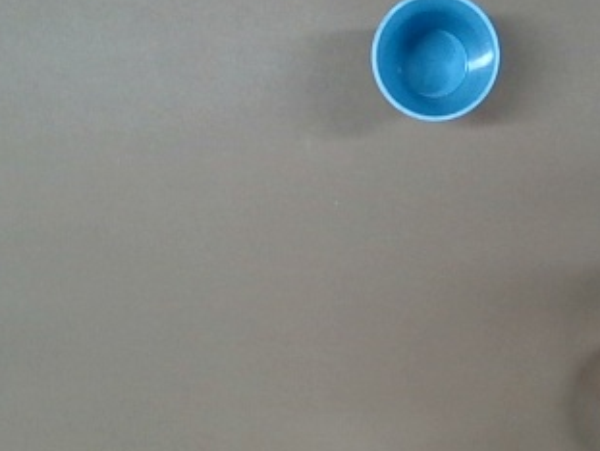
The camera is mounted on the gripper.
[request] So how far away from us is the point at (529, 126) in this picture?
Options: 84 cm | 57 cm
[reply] 57 cm
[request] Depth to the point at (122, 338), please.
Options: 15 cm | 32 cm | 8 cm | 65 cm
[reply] 65 cm
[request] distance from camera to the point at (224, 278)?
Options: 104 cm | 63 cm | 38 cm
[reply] 63 cm
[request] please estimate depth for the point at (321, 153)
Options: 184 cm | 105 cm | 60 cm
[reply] 60 cm
